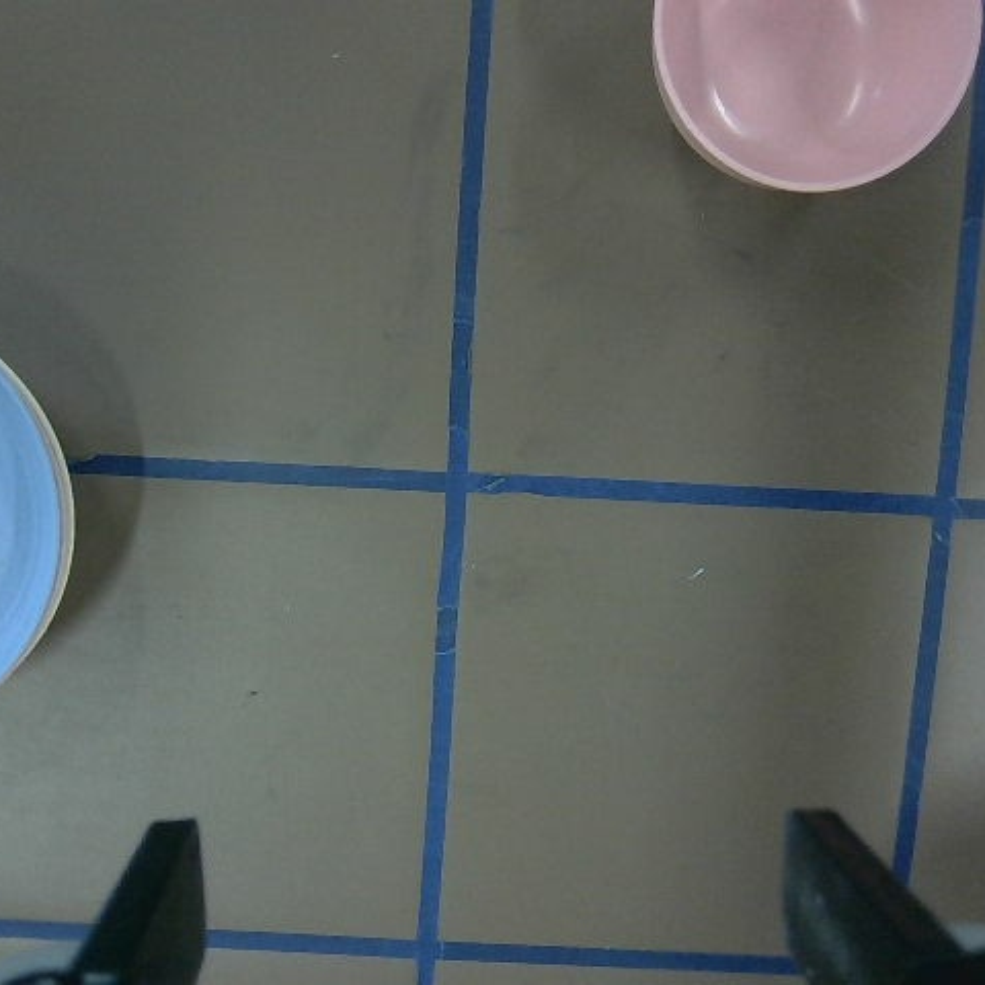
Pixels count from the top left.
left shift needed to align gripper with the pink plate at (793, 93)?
nope
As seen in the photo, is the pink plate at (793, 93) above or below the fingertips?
above
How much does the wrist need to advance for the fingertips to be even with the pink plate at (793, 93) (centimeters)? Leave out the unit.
30.0
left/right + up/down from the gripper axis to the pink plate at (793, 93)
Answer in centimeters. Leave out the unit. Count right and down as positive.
16.2, -21.7
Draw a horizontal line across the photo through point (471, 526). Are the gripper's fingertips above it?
nope
